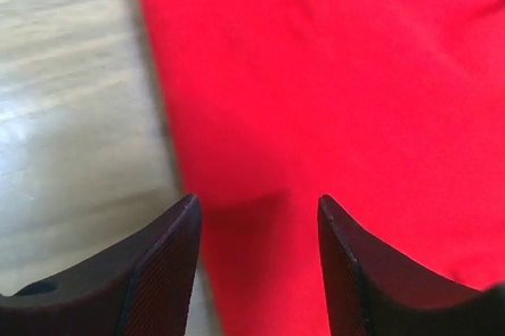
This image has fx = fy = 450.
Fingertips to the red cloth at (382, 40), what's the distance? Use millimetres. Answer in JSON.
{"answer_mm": 90}
